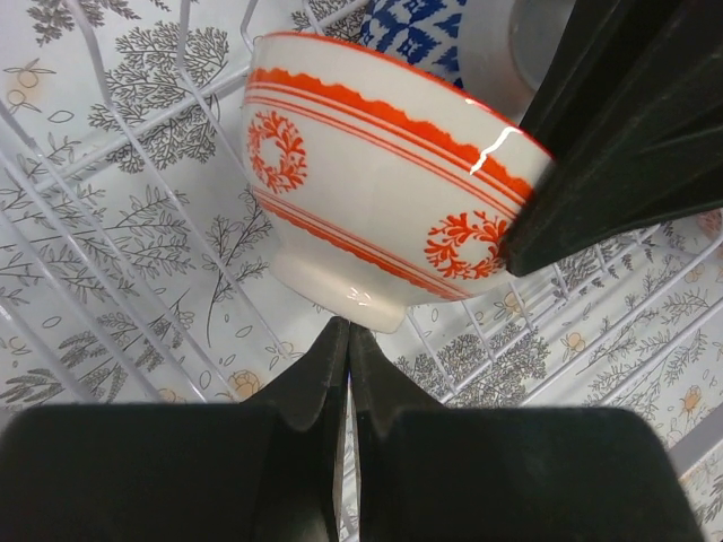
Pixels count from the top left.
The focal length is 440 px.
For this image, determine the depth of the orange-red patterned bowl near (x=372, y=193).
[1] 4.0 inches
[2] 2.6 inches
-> 1
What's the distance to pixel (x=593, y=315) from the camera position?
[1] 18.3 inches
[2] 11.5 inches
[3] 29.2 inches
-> 2
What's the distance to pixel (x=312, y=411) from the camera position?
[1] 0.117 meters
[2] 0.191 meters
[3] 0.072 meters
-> 3
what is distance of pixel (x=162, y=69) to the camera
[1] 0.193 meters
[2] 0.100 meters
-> 1
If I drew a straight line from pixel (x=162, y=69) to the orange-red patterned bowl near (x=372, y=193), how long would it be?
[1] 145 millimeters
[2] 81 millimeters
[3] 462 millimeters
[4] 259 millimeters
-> 1
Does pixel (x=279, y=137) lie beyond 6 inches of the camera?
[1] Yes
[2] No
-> 2
